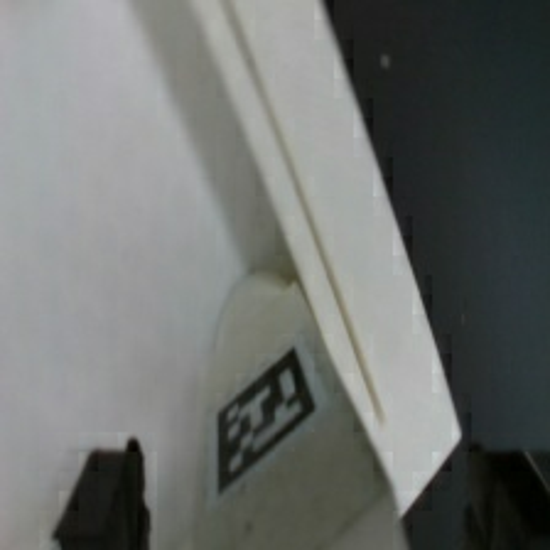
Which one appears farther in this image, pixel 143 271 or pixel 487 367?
pixel 487 367

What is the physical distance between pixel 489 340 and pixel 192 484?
0.398 feet

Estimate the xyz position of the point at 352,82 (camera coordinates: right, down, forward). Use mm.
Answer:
(26, -37, 137)

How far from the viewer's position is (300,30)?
10.3 cm

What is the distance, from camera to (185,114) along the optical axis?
12.7cm

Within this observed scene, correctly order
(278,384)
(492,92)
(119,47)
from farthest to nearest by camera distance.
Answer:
(492,92) → (119,47) → (278,384)

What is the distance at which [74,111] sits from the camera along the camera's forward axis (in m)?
0.122

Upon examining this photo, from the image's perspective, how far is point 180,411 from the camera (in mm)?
138

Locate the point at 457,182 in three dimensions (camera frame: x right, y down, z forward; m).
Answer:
(0.068, -0.019, 0.148)

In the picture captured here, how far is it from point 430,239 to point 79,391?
13.0cm

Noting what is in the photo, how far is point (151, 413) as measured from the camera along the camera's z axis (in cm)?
13.7

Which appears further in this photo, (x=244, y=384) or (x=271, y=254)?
(x=271, y=254)

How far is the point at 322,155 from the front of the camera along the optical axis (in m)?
0.108

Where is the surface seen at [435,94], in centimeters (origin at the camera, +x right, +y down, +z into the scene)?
(5.7, -3.6, 14.2)

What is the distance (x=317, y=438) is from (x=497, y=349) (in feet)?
0.408

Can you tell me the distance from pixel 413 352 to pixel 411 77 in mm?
57

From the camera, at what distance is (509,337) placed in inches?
6.27

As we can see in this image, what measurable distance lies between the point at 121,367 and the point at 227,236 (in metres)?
0.044

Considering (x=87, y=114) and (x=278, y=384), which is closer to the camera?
(x=278, y=384)

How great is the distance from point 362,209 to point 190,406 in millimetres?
72

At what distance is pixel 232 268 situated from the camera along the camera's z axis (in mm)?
135

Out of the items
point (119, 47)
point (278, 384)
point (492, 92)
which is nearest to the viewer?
point (278, 384)

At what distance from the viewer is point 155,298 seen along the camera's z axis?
13.2 centimetres
